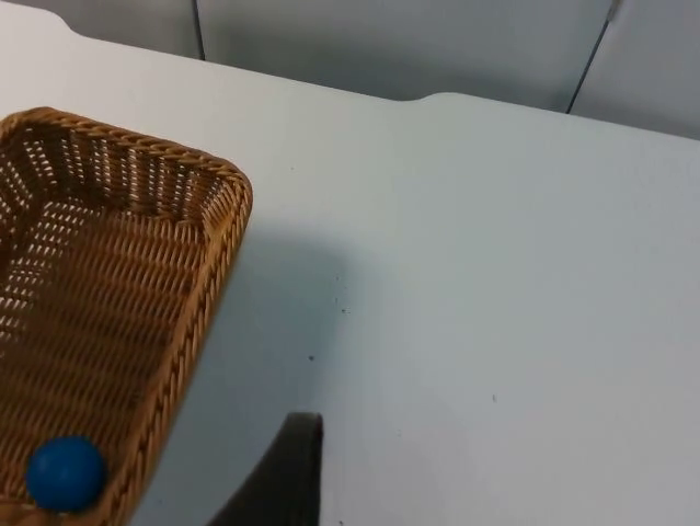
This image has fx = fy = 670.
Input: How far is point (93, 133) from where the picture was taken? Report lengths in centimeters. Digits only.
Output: 50.6
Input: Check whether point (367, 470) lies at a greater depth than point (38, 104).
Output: No
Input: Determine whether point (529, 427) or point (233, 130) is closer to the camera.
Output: point (529, 427)
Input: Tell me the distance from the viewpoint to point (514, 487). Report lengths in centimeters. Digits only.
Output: 45.7
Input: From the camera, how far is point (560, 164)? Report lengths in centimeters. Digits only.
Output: 65.4
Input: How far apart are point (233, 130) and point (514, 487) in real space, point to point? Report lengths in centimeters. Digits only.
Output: 39.4
